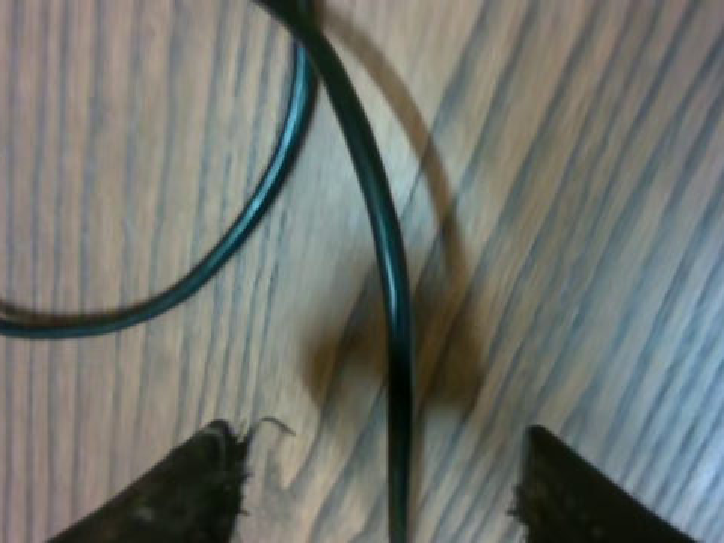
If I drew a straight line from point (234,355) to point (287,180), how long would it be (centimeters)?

Approximately 4.9 cm.

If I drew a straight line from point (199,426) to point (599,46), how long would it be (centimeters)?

Approximately 13.5 cm.

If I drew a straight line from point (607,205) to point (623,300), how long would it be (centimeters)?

Approximately 2.1 cm.

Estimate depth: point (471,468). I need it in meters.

Approximately 0.121 m.

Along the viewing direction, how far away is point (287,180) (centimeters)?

Approximately 11.6 cm.

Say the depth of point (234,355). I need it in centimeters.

Approximately 13.1 cm.

